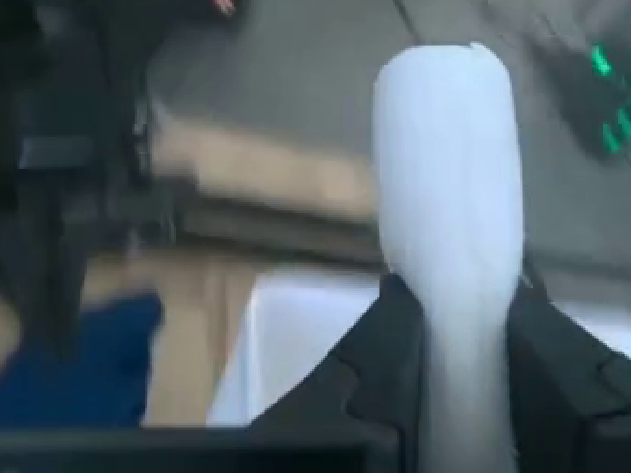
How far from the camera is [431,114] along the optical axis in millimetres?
102

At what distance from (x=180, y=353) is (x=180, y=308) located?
0.144 feet

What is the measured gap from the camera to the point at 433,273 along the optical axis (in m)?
0.095

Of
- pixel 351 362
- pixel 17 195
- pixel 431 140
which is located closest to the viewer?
pixel 351 362

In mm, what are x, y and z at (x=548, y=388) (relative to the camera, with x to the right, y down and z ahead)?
(27, 18, 68)

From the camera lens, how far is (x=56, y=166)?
1.020ft

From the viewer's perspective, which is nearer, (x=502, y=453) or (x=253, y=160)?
(x=502, y=453)

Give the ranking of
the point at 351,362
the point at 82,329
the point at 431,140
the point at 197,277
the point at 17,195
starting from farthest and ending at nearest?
the point at 197,277 → the point at 82,329 → the point at 17,195 → the point at 431,140 → the point at 351,362

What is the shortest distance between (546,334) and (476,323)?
1.2cm

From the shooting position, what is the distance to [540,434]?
0.226ft

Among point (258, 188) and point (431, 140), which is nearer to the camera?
point (431, 140)

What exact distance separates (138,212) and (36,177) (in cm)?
6.3

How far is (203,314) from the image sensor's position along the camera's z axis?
0.538 meters

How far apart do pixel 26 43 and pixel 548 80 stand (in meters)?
3.411

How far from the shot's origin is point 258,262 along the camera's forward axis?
1.976 feet

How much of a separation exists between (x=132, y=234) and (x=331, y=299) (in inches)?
5.34

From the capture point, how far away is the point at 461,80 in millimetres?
103

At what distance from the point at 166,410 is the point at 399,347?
1.388 ft

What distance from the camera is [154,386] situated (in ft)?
1.563

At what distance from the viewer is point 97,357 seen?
0.401 meters

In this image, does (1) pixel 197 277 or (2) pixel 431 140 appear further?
(1) pixel 197 277

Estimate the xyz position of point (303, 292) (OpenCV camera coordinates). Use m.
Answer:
(-0.005, 0.029, 0.317)

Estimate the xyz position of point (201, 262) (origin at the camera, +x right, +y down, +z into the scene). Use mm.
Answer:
(-104, 24, 576)
